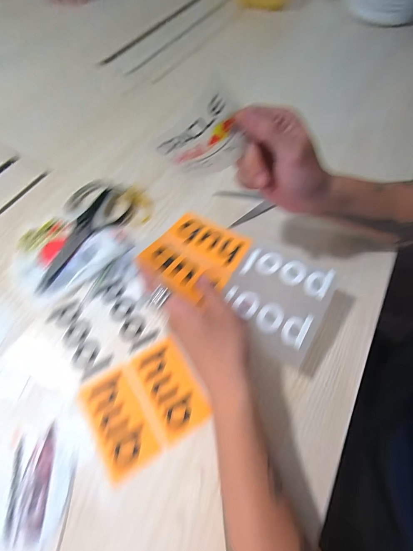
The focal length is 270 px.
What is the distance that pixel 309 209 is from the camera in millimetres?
299

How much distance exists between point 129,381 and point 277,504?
175 millimetres

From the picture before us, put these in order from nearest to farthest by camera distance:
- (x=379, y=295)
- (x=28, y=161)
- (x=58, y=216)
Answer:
(x=379, y=295)
(x=58, y=216)
(x=28, y=161)

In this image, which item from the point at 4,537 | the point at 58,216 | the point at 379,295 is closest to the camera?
the point at 4,537

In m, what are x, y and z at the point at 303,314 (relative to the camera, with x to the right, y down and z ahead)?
(0.103, 0.042, 0.290)

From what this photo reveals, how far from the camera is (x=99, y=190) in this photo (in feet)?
1.361

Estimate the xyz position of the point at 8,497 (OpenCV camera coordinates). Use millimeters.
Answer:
(-181, 203, 251)

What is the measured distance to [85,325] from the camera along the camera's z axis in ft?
1.077

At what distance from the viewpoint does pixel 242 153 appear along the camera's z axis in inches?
9.99

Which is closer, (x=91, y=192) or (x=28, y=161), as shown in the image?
(x=91, y=192)

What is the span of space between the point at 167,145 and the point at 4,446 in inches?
13.14

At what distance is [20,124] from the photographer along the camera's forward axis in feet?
2.764

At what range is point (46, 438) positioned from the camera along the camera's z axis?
0.895ft

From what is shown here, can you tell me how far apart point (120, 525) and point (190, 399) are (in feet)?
0.388

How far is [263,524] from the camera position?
0.203m

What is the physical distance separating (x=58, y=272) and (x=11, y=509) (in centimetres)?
24.3

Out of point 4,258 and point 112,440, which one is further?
point 4,258

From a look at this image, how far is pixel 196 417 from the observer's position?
0.936 ft

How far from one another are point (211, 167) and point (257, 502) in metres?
0.290

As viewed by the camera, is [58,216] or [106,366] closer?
[106,366]

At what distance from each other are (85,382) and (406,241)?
430mm

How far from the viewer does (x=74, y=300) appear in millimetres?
342

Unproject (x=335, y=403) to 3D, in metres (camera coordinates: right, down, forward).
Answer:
(0.138, 0.137, 0.292)
